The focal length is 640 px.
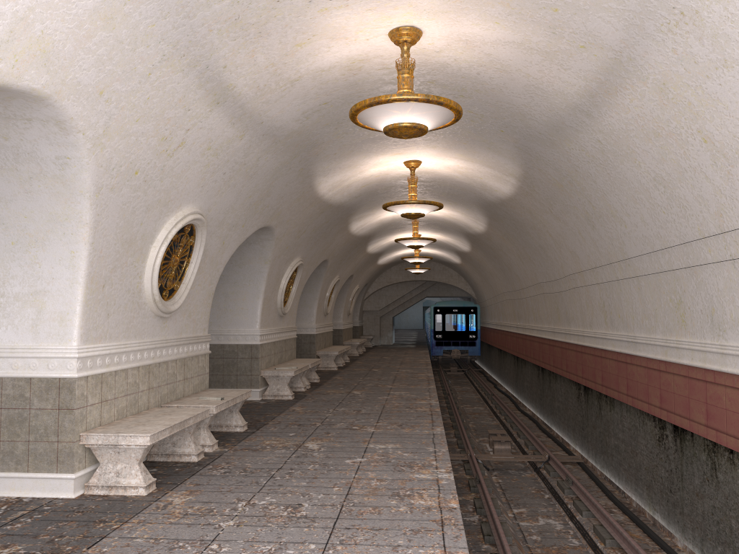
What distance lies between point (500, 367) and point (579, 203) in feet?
50.2

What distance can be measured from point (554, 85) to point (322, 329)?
13249 mm

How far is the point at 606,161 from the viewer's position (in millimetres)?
6822

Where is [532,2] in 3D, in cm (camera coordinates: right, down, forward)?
(124, -209, 486)

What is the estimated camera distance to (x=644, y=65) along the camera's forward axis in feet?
16.0

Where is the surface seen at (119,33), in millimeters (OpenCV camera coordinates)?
(-1604, -1562, 4105)

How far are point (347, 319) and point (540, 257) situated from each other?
12.9 m

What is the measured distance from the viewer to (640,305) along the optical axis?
790cm

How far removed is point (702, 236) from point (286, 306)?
8.77 metres

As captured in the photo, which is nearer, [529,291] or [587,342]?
[587,342]

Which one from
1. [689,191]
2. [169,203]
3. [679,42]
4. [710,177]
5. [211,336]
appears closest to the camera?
[679,42]

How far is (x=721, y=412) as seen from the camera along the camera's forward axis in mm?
5879

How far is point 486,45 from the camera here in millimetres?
5818

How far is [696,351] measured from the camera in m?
6.37

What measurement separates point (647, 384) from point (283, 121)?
5332 mm

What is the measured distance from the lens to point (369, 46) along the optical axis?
19.5 feet

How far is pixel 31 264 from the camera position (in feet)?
17.4

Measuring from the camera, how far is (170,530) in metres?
4.42

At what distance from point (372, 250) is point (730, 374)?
50.6 feet

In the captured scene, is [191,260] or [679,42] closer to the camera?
[679,42]

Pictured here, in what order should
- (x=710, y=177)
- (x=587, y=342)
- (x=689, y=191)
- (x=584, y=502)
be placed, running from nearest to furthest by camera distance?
(x=710, y=177) → (x=689, y=191) → (x=584, y=502) → (x=587, y=342)

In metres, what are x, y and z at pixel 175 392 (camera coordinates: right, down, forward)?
(-2.25, 1.34, 7.40)

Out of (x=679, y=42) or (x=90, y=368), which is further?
(x=90, y=368)
